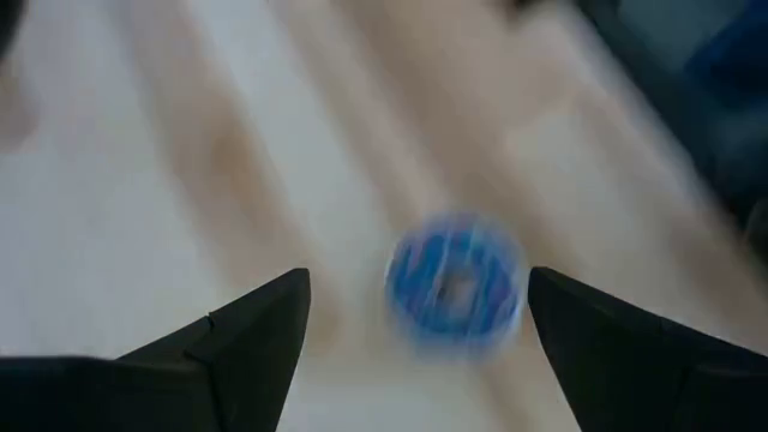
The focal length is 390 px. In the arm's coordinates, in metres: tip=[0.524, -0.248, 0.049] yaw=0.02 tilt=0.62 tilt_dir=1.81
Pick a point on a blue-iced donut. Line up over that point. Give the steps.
Blue-iced donut: pixel (454, 286)
Going straight down, the gripper lands at: (424, 290)
Error right in the image: about 0.008 m
Error up in the image: about 0.001 m
Image right, in the arm's axes = (cos(yaw), sin(yaw)) = (cos(0.02), sin(0.02)) = (1.000, 0.020)
Image up, in the arm's axes = (-sin(yaw), cos(yaw)) = (-0.020, 1.000)
Move = error right * image right + error up * image up = 0.008 * (1.000, 0.020) + 0.001 * (-0.020, 1.000) = (0.008, 0.001) m
Target = tip + move = (0.524, -0.248) + (0.008, 0.001) = (0.532, -0.247) m
Distance to move = sqrt(0.008^2 + 0.001^2) = 0.008 m
Lined up before the move (within 0.02 m)? 0.008 < 0.02, so yes
